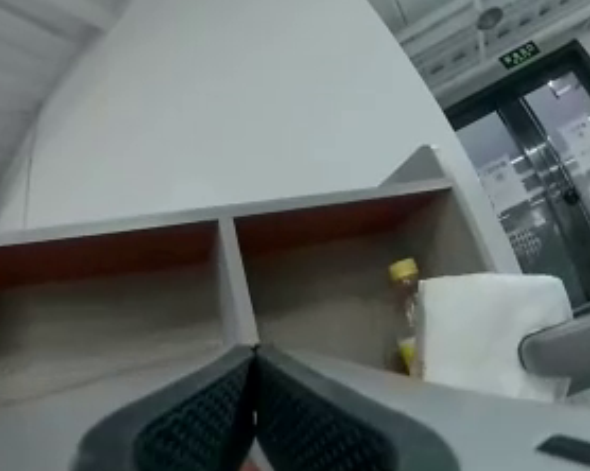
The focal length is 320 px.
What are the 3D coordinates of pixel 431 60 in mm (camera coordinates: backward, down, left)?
(-2424, -1445, -1209)

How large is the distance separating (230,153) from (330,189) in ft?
0.869

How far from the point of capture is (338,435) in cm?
7.6

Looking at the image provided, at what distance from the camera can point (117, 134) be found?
38.46 inches

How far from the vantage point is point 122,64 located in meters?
1.069

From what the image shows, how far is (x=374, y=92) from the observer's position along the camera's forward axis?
0.534m

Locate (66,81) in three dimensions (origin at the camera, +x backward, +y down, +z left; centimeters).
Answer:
(-144.1, -88.4, 132.3)

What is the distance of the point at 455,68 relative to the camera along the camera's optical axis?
8.277 feet

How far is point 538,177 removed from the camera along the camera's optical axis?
250.6cm

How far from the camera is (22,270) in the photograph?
0.237 m

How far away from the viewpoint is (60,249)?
21.7cm

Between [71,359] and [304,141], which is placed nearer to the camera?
[71,359]

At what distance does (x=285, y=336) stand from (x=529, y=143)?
124.81 inches

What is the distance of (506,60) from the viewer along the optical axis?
2.006 m

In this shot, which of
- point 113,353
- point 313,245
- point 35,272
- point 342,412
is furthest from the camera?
point 313,245

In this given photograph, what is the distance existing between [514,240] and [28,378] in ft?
10.498

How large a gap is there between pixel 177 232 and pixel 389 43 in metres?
0.525

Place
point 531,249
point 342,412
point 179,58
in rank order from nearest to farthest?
point 342,412
point 179,58
point 531,249

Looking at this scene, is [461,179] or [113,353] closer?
[113,353]

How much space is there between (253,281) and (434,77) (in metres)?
2.994

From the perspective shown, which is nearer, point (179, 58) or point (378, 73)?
point (378, 73)

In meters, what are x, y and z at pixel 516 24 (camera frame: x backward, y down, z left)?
(-2.196, -1.736, -2.005)

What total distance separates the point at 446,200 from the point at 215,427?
13.32 inches
